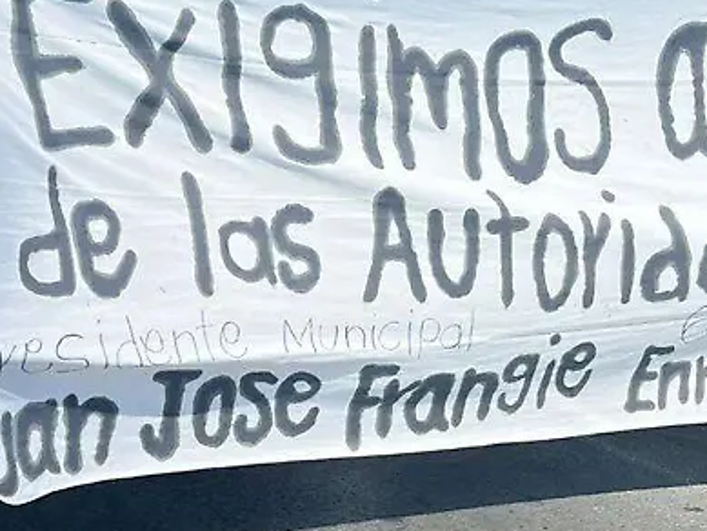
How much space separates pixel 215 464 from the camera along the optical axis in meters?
4.53

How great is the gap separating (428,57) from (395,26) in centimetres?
14

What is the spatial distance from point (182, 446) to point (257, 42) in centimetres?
114

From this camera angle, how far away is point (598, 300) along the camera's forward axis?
4.98 meters

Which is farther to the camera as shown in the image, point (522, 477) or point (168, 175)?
point (522, 477)

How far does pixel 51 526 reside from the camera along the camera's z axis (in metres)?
4.99

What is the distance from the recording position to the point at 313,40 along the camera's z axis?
177 inches

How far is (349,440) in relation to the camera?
4715 mm

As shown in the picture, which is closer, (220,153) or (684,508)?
(220,153)

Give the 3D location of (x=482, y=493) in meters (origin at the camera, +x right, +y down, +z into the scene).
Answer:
(0.44, 0.78, 5.46)

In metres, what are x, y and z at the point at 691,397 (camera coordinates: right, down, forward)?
(1.11, 0.43, 5.24)

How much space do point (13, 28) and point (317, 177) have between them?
97 cm

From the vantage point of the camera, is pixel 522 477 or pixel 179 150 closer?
pixel 179 150

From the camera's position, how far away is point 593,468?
5779mm

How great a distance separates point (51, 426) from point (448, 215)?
4.35 feet

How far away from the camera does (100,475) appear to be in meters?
4.36

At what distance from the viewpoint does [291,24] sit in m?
4.45

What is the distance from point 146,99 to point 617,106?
1563 mm

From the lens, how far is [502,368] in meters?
4.90

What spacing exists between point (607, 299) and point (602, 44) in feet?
2.59

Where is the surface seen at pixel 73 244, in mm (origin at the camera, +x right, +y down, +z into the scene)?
(-729, -54, 4155)
